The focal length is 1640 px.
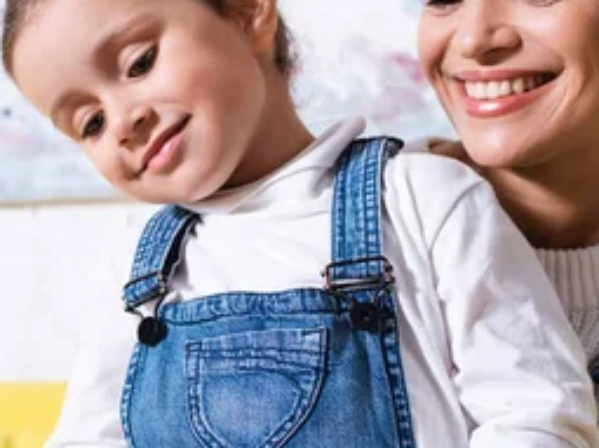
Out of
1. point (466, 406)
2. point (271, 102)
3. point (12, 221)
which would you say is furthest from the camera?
point (12, 221)

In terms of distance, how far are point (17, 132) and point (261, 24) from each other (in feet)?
3.69

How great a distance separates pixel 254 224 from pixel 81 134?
164 millimetres

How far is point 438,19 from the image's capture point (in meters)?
1.35

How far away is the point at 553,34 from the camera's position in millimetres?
1273

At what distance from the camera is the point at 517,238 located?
1208 mm

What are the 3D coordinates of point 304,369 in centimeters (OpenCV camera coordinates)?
(0, 10, 117)

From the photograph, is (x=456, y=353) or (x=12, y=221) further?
(x=12, y=221)

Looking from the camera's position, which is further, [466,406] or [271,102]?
[271,102]

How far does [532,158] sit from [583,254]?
89 mm

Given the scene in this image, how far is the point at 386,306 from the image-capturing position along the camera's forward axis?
3.87 feet

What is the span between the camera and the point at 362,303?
1175 millimetres

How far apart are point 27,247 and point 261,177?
1164 mm

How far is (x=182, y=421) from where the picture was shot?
47.4 inches

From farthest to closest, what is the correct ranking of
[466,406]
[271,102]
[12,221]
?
1. [12,221]
2. [271,102]
3. [466,406]

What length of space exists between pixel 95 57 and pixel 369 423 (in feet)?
1.17

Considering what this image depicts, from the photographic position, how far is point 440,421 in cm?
117

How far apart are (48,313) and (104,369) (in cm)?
114

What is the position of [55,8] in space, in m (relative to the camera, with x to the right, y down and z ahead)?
(-0.19, -0.17, 1.29)

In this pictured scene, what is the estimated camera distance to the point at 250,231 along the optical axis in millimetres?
1275

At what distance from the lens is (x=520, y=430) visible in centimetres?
108

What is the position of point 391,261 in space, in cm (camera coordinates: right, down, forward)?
(7, 3, 120)
